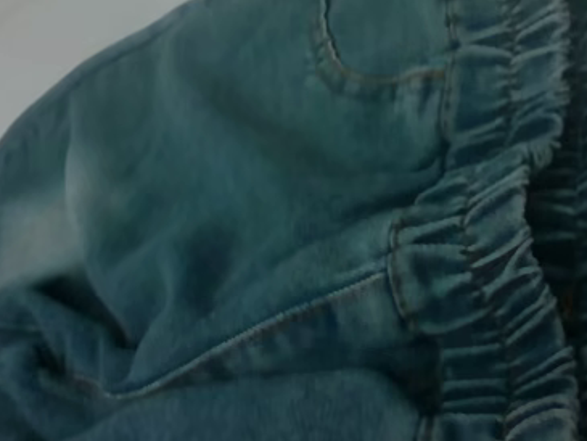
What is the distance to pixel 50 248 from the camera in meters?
0.49

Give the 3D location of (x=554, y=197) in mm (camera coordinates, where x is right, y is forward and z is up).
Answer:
(68, 255, 6)

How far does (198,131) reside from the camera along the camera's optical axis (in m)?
0.39

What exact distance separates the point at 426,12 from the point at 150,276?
147 millimetres

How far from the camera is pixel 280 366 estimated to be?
0.972 ft

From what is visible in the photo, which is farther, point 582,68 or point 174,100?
point 174,100

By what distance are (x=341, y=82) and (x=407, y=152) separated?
0.05 m

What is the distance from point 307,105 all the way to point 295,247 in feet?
0.20

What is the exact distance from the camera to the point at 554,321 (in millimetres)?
236

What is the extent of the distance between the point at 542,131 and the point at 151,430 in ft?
0.54

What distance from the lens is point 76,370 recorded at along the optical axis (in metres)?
0.41

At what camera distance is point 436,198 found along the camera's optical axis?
26.5 centimetres

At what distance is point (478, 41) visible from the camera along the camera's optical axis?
28.5cm

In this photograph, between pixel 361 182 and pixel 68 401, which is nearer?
pixel 361 182

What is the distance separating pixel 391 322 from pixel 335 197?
5.4 cm

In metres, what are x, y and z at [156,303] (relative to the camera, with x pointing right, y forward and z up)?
(-0.051, 0.369, -0.031)

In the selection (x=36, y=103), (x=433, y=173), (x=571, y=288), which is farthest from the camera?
(x=36, y=103)

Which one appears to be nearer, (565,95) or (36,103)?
(565,95)

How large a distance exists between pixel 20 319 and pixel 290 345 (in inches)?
7.67

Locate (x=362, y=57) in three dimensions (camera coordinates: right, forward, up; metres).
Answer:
(0.024, 0.329, 0.056)

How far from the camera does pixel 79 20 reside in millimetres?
597

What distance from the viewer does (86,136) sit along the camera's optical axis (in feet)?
1.56

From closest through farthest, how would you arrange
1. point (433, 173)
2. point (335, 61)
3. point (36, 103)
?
point (433, 173)
point (335, 61)
point (36, 103)
